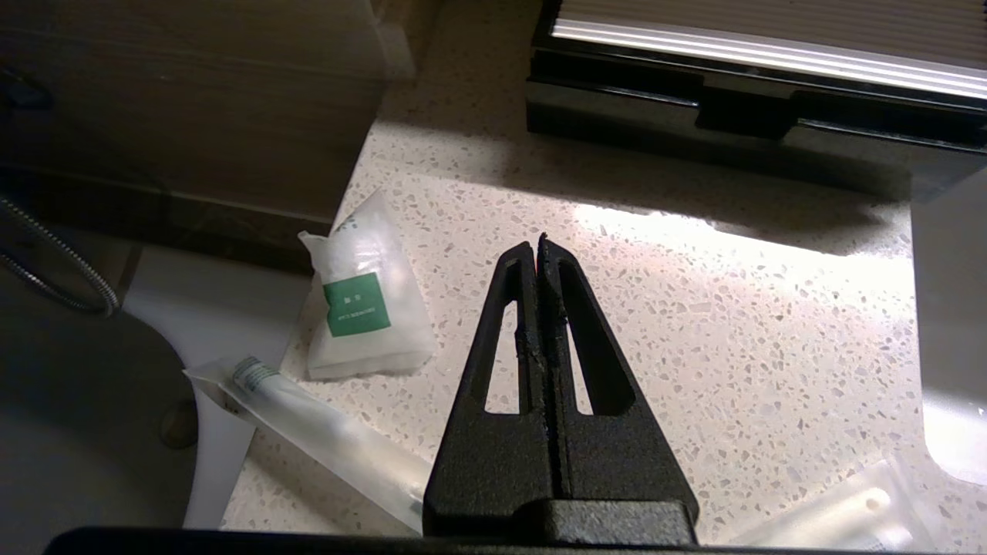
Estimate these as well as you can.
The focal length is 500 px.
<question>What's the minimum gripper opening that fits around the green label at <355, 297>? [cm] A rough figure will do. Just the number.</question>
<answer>3</answer>
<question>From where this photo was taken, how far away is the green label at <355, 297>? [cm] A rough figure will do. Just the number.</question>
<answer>24</answer>
